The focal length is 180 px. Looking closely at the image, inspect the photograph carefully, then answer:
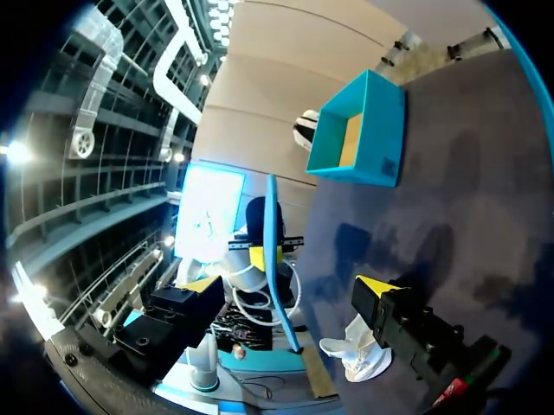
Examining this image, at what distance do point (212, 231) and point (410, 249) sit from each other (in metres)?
1.835

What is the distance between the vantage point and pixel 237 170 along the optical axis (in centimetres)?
195.0

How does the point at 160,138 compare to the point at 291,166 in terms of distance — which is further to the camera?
the point at 160,138

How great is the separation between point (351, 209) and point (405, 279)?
331 millimetres

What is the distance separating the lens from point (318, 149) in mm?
713

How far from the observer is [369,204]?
51.1cm

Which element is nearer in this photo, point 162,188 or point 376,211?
point 376,211

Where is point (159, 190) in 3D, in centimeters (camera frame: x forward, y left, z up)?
(551.6, 482.5, 82.1)

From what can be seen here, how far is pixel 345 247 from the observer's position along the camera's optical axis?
0.590 metres

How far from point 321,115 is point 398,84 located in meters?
0.358

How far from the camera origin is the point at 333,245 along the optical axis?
67.8cm

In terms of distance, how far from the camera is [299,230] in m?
2.284

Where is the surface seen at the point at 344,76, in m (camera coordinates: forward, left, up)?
(1.791, -0.706, 1.758)

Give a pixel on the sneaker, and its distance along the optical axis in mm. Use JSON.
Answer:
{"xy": [359, 354], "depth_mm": 243}

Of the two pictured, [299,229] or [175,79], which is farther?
[175,79]

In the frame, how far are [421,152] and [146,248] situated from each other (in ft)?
23.751

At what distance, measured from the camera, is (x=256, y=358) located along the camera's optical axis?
1.918 metres

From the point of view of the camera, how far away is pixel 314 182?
2.175 meters
